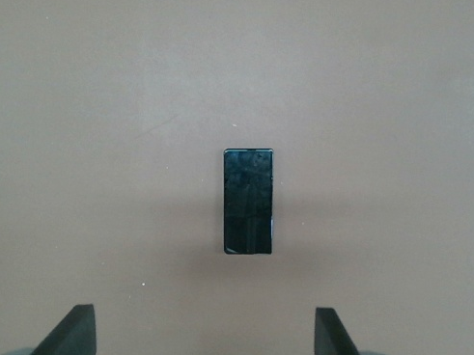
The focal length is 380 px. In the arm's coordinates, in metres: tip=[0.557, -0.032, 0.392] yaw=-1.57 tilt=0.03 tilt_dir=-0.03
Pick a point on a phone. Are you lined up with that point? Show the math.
Phone: at (248, 168)
Where the gripper would land: (223, 198)
Offset right in the picture ≈ 0.038 m
Offset up in the picture ≈ 0.044 m
Picture right, in the arm's axes = (cos(yaw), sin(yaw)) = (cos(-1.57), sin(-1.57)) = (0.001, -1.000)
Picture up, in the arm's axes = (-sin(yaw), cos(yaw)) = (1.000, 0.001)
Move = offset right × picture right + offset up × picture up = 0.038 × (0.001, -1.000) + 0.044 × (1.000, 0.001) = (0.044, -0.038) m
Target = tip + move = (0.557, -0.032) + (0.044, -0.038) = (0.601, -0.070) m
Length of the move = √(0.044² + (-0.038)²) = 0.058 m
Lined up (within 0.02 m)? 0.058 ≥ 0.02, so no
